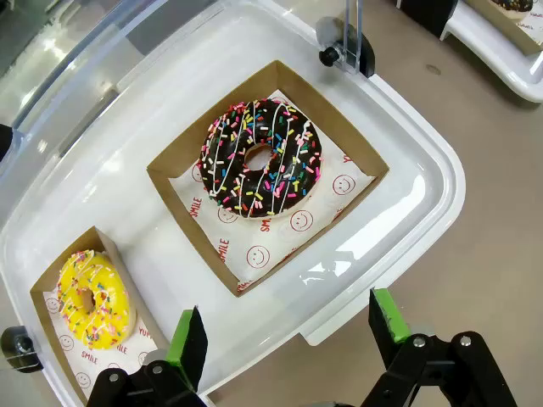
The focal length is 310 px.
measured depth of the cardboard box at x=274, y=76	10 inches
the sprinkled chocolate donut at x=263, y=192 width estimate	4 inches
depth of the yellow donut at x=98, y=314	9 inches
farther from camera (the sprinkled chocolate donut at x=263, y=192 vs the white tray at x=100, y=186)	the white tray
